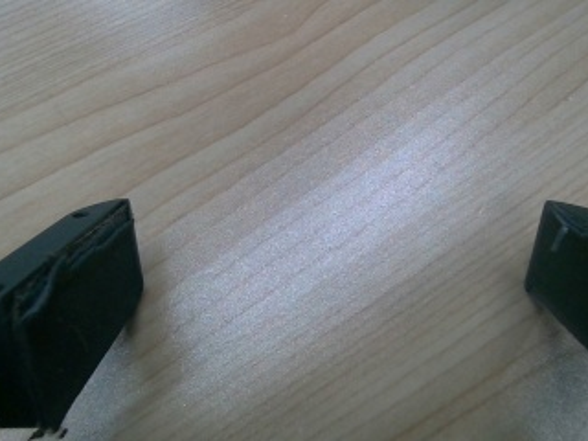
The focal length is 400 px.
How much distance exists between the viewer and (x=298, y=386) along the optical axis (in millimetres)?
91

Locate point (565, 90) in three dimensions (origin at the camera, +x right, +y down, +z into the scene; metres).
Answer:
(0.086, -0.041, 0.122)

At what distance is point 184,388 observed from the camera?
0.091m

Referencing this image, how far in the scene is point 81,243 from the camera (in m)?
0.068

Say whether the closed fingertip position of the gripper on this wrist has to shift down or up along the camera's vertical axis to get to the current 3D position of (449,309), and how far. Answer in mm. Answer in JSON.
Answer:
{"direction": "down", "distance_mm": 20}

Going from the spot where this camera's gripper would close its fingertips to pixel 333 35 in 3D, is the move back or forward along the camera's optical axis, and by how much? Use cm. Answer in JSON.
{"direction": "forward", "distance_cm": 1.9}

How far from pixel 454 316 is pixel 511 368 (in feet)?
0.056

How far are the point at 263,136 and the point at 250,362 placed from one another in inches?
2.42

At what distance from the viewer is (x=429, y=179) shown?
110 millimetres

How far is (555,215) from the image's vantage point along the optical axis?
71mm

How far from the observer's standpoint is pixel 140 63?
0.413ft

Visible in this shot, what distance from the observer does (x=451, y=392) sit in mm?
90

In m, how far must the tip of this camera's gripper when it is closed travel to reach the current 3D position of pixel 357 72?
0.051

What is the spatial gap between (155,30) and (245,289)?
9.2 centimetres

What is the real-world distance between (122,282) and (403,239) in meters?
0.067

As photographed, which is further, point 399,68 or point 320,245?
point 399,68

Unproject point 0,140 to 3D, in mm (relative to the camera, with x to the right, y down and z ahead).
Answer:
(-83, -23, 116)

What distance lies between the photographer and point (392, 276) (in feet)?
0.329

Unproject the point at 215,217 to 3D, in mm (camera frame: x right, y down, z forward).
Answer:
(-20, -1, 106)

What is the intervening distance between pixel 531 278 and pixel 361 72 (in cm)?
7.7

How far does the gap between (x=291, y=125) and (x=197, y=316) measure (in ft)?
0.194

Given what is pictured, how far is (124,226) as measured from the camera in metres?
0.079

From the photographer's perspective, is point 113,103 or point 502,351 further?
point 113,103

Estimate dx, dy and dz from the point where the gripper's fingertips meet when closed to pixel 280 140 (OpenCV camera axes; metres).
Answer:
(-0.018, -0.025, 0.004)
